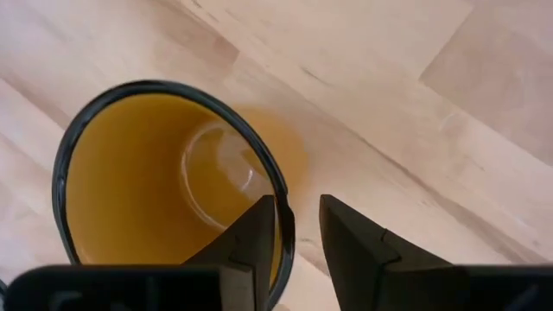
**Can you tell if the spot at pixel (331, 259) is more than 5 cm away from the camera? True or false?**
True.

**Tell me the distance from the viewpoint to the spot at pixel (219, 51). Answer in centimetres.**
Roughly 19.7 cm.

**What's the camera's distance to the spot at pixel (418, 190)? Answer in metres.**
The spot at pixel (418, 190) sits about 0.177 m away.

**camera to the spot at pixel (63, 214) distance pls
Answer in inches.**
It's about 4.9 in away.

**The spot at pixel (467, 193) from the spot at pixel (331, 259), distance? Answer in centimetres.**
I'd say 12.6 cm.

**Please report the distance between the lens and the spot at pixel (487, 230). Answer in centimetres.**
Depth: 17.0 cm.

